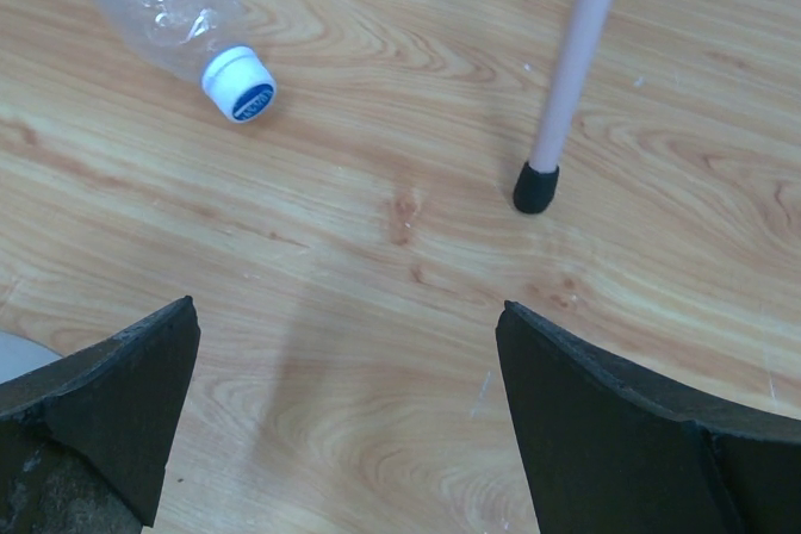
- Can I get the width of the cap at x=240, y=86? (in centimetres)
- The cap at x=240, y=86: about 3.3 cm.
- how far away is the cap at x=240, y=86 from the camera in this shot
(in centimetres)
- That's 24.0 cm.
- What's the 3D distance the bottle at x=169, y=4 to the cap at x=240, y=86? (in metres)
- It's about 0.051 m.
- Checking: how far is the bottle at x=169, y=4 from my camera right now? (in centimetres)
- 24.0 cm.
